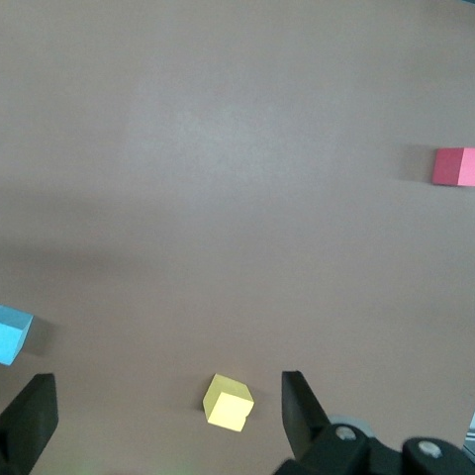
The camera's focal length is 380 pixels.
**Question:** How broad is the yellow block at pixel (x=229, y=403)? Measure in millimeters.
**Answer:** 83 mm

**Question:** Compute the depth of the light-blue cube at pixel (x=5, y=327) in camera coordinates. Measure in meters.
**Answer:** 0.567 m

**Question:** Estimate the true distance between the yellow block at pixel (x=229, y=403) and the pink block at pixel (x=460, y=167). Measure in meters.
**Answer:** 0.531 m

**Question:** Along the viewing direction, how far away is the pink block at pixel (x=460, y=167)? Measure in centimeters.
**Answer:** 60.1 cm

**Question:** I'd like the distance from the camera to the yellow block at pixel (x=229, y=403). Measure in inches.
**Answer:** 25.0 in

